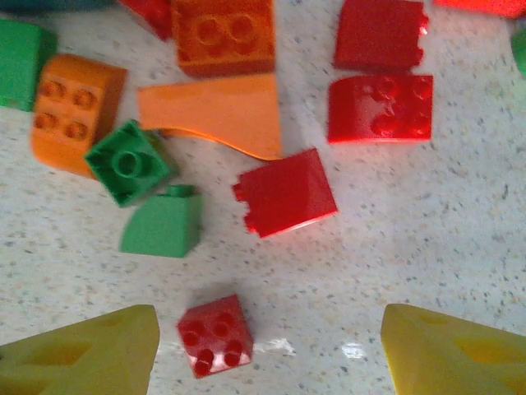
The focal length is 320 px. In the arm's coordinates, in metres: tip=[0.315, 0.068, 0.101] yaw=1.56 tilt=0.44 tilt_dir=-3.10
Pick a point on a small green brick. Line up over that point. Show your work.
Small green brick: at (28, 45)
Where the gripper would land: (272, 259)
Gap right in the image: about -0.122 m
Gap up in the image: about 0.113 m
Image right, in the arm's axes = (cos(yaw), sin(yaw)) = (cos(1.56), sin(1.56)) = (0.011, 1.000)
Image up, in the arm's axes = (-sin(yaw), cos(yaw)) = (-1.000, 0.011)
Move = gap right * image right + gap up * image up = -0.122 * (0.011, 1.000) + 0.113 * (-1.000, 0.011) = (-0.114, -0.121) m
New position = tip + move = (0.315, 0.068) + (-0.114, -0.121) = (0.201, -0.053) m
Length of the move = sqrt((-0.114)^2 + (-0.121)^2) = 0.166 m
Lined up before moving (within 0.02 m)? 0.166 >= 0.02, so no
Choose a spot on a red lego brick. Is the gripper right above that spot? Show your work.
Red lego brick: at (288, 193)
Where the gripper would land: (272, 259)
Gap right in the image: about 0.008 m
Gap up in the image: about 0.036 m
Image right, in the arm's axes = (cos(yaw), sin(yaw)) = (cos(1.56), sin(1.56)) = (0.011, 1.000)
Image up, in the arm's axes = (-sin(yaw), cos(yaw)) = (-1.000, 0.011)
Move = gap right * image right + gap up * image up = 0.008 * (0.011, 1.000) + 0.036 * (-1.000, 0.011) = (-0.036, 0.008) m
New position = tip + move = (0.315, 0.068) + (-0.036, 0.008) = (0.279, 0.076) m
Length of the move = sqrt((-0.036)^2 + 0.008^2) = 0.037 m
Lined up (within 0.02 m)? 0.037 >= 0.02, so no
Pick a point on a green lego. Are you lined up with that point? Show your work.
Green lego: at (130, 160)
Where the gripper would land: (272, 259)
Gap right in the image: about -0.072 m
Gap up in the image: about 0.053 m
Image right, in the arm's axes = (cos(yaw), sin(yaw)) = (cos(1.56), sin(1.56)) = (0.011, 1.000)
Image up, in the arm's axes = (-sin(yaw), cos(yaw)) = (-1.000, 0.011)
Move = gap right * image right + gap up * image up = -0.072 * (0.011, 1.000) + 0.053 * (-1.000, 0.011) = (-0.054, -0.071) m
New position = tip + move = (0.315, 0.068) + (-0.054, -0.071) = (0.261, -0.003) m
Length of the move = sqrt((-0.054)^2 + (-0.071)^2) = 0.089 m
Lined up (within 0.02 m)? 0.089 >= 0.02, so no
